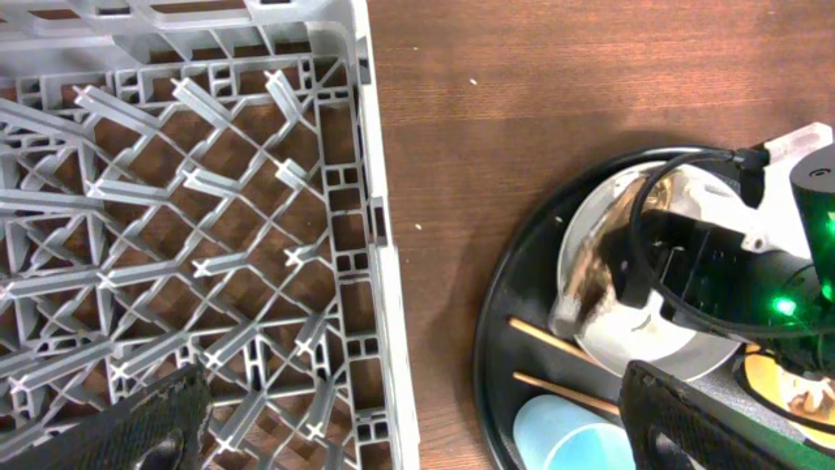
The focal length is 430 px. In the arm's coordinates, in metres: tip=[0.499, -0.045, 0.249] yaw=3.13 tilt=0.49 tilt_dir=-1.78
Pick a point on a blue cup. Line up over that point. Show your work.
Blue cup: pixel (583, 449)
Where the gripper would land: (389, 300)
Gap right in the image: about 0.145 m
Gap up in the image: about -0.117 m
Image right, in the arm's axes = (cos(yaw), sin(yaw)) = (cos(3.13), sin(3.13)) = (-1.000, 0.012)
Image up, in the arm's axes = (-sin(yaw), cos(yaw)) = (-0.012, -1.000)
Move = gap right * image right + gap up * image up = 0.145 * (-1.000, 0.012) + (-0.117) * (-0.012, -1.000) = (-0.144, 0.119) m
Goal = tip + move = (0.499, -0.045) + (-0.144, 0.119) = (0.355, 0.074) m
Length of the move = sqrt((-0.144)^2 + 0.119^2) = 0.187 m
Already lined up (within 0.02 m)? 0.187 >= 0.02, so no
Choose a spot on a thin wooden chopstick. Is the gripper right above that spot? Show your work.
Thin wooden chopstick: pixel (531, 380)
Where the gripper would land: (389, 300)
Gap right in the image: about 0.123 m
Gap up in the image: about -0.081 m
Image right, in the arm's axes = (cos(yaw), sin(yaw)) = (cos(3.13), sin(3.13)) = (-1.000, 0.012)
Image up, in the arm's axes = (-sin(yaw), cos(yaw)) = (-0.012, -1.000)
Move = gap right * image right + gap up * image up = 0.123 * (-1.000, 0.012) + (-0.081) * (-0.012, -1.000) = (-0.122, 0.082) m
Goal = tip + move = (0.499, -0.045) + (-0.122, 0.082) = (0.377, 0.037) m
Length of the move = sqrt((-0.122)^2 + 0.082^2) = 0.147 m
Lined up (within 0.02 m)? 0.147 >= 0.02, so no
